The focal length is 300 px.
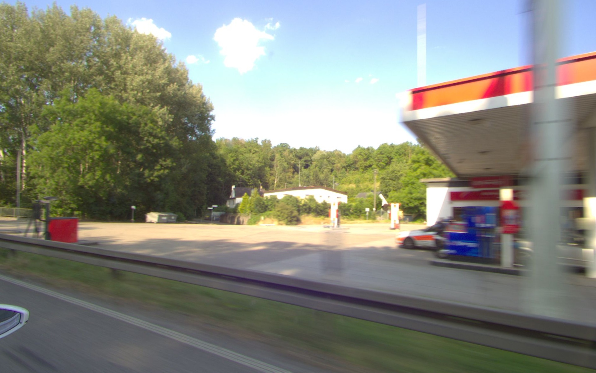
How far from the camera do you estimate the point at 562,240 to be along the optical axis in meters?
4.12

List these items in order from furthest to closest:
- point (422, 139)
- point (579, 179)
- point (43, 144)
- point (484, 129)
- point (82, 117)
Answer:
point (82, 117), point (43, 144), point (579, 179), point (422, 139), point (484, 129)

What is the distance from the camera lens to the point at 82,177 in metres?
33.1

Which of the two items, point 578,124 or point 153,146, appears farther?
point 153,146

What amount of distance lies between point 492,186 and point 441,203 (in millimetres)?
12342

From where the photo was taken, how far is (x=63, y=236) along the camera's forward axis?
13.6 m

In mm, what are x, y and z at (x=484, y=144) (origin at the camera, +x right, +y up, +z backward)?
(7825, 1916, -12822)

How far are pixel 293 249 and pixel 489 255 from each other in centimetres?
813

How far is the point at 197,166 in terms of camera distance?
208ft

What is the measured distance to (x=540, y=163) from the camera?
4.27 meters

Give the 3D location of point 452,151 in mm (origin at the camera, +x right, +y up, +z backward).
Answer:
(7298, 1847, -14425)

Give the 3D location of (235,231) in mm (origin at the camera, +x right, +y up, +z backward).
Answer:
(-5282, -3168, -25394)

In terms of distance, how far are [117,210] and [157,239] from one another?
27323 millimetres

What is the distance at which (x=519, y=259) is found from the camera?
10186 mm

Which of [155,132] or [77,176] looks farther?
[155,132]

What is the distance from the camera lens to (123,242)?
1538 centimetres

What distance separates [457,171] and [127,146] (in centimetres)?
3784

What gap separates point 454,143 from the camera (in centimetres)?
1277

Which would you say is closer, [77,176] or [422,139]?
[422,139]

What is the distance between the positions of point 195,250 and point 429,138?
10.9 m

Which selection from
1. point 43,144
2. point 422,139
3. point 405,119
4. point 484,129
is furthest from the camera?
point 43,144

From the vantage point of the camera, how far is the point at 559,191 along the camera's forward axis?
4.17 m

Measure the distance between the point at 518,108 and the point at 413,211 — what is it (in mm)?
55600
